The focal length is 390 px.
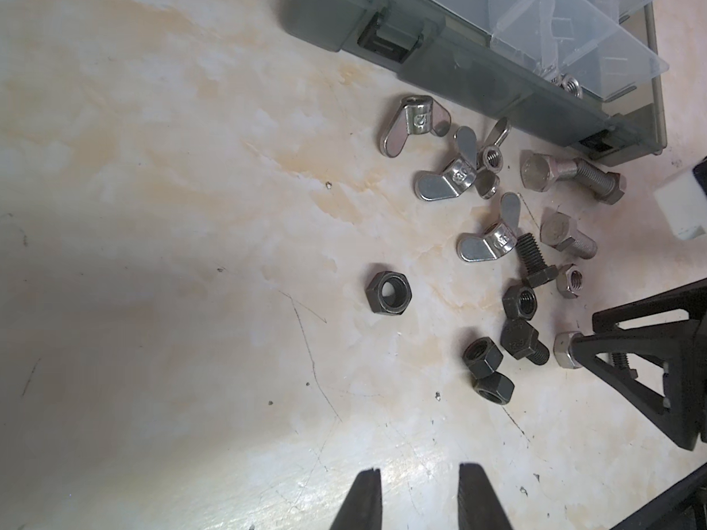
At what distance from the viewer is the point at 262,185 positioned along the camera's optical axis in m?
0.189

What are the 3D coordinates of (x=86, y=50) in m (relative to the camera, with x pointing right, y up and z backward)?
(-0.102, 0.078, -0.170)

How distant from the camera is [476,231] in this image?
239 mm

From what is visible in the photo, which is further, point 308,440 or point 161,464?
point 308,440

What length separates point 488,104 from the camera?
24.1 centimetres

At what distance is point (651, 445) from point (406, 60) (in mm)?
341

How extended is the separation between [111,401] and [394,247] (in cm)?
13.7

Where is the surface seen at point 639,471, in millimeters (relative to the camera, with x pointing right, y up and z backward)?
(232, -158, -275)

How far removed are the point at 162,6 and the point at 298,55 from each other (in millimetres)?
59

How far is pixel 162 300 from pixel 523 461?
0.720 ft

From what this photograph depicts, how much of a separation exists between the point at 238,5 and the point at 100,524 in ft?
0.690

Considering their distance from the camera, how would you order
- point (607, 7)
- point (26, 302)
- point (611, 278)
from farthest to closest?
point (611, 278) > point (607, 7) > point (26, 302)

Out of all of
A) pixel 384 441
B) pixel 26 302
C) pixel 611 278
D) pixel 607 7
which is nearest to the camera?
pixel 26 302

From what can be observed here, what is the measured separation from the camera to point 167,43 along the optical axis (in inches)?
7.18

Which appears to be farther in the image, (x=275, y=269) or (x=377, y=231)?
(x=377, y=231)

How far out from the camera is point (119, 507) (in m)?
0.151

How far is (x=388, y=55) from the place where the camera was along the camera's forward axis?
0.685 feet

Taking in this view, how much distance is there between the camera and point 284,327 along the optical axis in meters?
0.183

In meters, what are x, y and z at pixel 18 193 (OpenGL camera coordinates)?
(-0.115, 0.023, -0.155)

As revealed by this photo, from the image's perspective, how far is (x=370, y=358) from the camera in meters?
0.198

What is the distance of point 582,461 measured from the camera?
0.250 m

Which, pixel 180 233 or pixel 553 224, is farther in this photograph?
pixel 553 224
